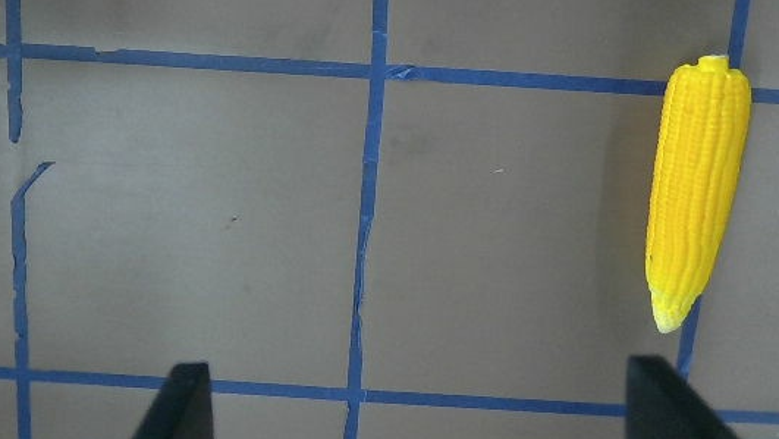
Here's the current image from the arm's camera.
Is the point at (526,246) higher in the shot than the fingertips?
yes
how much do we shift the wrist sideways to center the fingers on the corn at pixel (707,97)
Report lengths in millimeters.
195 millimeters right
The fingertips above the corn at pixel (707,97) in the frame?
no
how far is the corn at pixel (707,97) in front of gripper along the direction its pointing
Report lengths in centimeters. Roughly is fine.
26 centimeters
